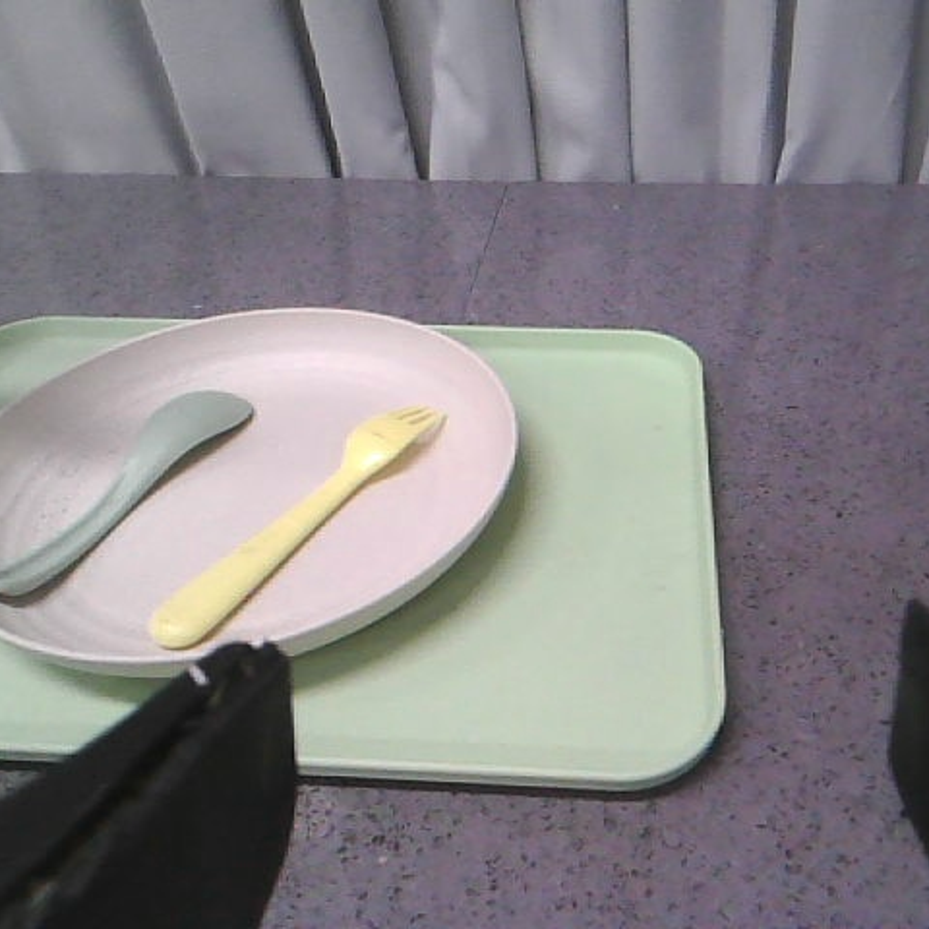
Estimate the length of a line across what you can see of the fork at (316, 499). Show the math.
True size ≈ 15.3 cm
Endpoints: (159, 643), (419, 406)
Size in the image = √((419 − 159)² + (643 − 406)²) = 352 px
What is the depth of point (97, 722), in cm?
31.9
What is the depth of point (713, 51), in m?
0.65
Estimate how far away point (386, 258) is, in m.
0.60
